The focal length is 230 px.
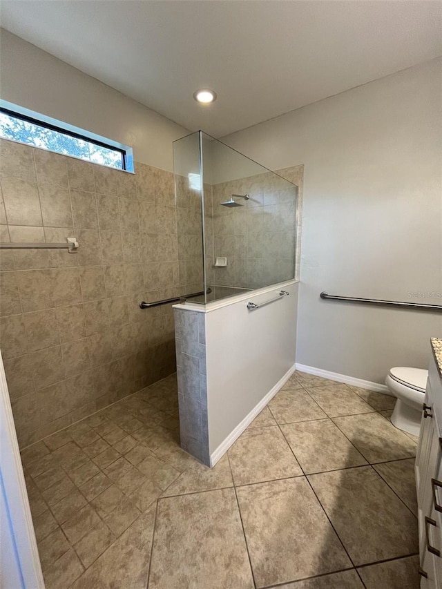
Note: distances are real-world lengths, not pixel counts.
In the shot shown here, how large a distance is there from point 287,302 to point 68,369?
1.97 m

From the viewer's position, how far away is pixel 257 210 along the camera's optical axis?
234 centimetres

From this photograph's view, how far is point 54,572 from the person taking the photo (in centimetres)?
98

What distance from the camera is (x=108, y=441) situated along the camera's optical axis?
1682 mm

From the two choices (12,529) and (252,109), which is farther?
(252,109)

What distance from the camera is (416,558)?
1.02m

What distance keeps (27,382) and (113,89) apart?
2335 mm

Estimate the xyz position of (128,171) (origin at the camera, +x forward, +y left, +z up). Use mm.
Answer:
(2072, 824, 1098)

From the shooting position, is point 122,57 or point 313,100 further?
point 313,100

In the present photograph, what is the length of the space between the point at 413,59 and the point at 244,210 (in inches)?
61.3

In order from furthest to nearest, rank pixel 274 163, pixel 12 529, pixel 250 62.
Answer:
pixel 274 163 > pixel 250 62 > pixel 12 529

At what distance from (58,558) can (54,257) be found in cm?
162

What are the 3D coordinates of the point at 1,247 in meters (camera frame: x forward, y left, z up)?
(1.42, 1.34, 0.29)

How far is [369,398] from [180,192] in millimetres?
2511

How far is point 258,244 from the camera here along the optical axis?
7.67 ft

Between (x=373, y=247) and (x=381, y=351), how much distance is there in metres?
0.95

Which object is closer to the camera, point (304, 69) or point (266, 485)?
point (266, 485)

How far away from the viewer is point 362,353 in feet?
7.27

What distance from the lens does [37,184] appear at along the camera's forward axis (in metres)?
1.53

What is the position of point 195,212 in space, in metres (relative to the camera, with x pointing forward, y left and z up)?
(1.63, 0.18, 0.58)

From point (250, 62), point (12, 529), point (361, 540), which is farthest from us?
point (250, 62)

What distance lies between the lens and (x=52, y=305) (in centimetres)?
166

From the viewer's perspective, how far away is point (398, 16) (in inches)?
52.6
